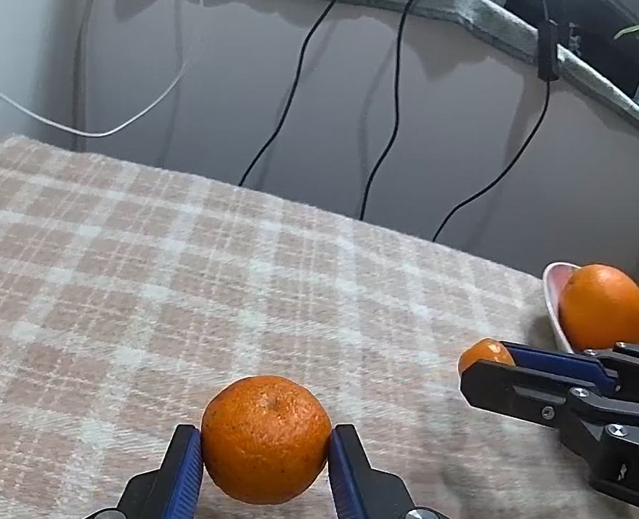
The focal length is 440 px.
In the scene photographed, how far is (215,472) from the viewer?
0.104 metres

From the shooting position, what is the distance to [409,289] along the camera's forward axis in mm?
268

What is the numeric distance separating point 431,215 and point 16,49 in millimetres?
469

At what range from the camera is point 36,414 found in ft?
0.424

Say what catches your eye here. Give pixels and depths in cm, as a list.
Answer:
- mandarin [266,439]: 10.4 cm

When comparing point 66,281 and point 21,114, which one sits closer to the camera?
point 66,281

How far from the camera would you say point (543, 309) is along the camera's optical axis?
317mm

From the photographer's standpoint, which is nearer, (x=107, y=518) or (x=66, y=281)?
(x=107, y=518)

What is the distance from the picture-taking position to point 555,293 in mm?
287

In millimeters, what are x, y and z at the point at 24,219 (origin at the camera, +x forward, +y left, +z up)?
(203, 160, 28)

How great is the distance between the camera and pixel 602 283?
0.837ft

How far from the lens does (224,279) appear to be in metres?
0.218

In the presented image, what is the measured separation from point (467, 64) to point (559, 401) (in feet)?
1.257

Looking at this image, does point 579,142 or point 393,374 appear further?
point 579,142

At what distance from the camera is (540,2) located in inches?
14.80

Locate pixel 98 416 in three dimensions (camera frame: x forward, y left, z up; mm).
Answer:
(139, 80, -56)

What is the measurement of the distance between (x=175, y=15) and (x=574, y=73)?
1.371ft

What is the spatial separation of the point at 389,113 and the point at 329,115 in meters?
0.064
